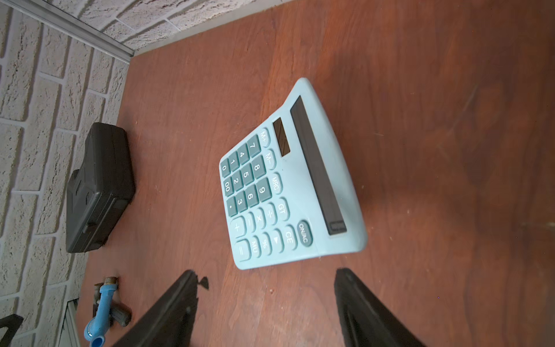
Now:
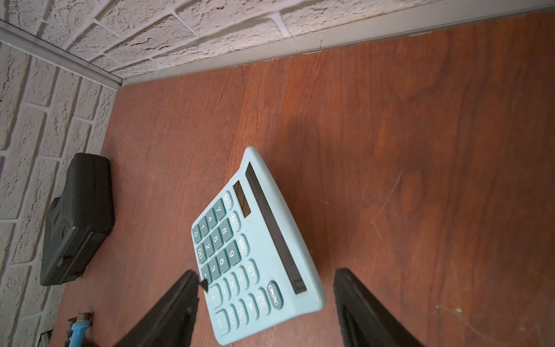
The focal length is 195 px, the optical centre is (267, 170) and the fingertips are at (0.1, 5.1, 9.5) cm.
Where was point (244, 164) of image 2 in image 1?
[292, 99]
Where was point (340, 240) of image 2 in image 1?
[398, 171]
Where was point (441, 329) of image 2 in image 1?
[528, 247]
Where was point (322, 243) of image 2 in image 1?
[375, 176]
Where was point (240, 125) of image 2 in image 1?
[272, 71]
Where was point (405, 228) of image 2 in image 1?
[482, 146]
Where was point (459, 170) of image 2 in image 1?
[553, 72]
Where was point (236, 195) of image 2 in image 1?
[274, 132]
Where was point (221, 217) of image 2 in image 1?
[254, 153]
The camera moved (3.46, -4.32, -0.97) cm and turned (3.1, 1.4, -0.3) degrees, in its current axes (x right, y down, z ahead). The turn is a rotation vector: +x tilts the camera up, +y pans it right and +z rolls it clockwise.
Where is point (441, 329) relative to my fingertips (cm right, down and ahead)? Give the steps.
Match in image 1: (528, 247)
Lens distortion: small
With the camera's turn undone = (528, 247) rotated by (-3.1, -1.4, 0.3) degrees = (520, 258)
Disparity in x = 520 - 441 = 79 px
Pixels from centre = 520 - 267 = 253 px
Depth = (focal length · move right - pixels from centre · move ahead) / disparity = (195 · 3.46 - 253 · (-0.97)) / 79 = (674.7 - (-245.41)) / 79 = 920.11 / 79 = 11.6 cm
Right of the camera ≈ 10.4 cm
Down from the camera ≈ 8.9 cm
From the fingertips = (right, down, depth) - fingertips = (10.4, 8.9, 11.6) - (0.1, 5.1, 9.5) = (10.3, 3.8, 2.1) cm
Between the fingers? no
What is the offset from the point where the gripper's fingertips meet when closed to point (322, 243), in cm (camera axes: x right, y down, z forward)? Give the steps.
Match in image 1: (375, 176)
Lens distortion: small, but non-square pixels can throw off triangulation
Depth ≈ 16.3 cm
Right of the camera ≈ 4.5 cm
Down from the camera ≈ 5.7 cm
From the fingertips = (right, down, depth) - fingertips = (4.5, 5.7, 16.3) - (0.1, 5.1, 9.5) = (4.4, 0.6, 6.8) cm
Between the fingers? no
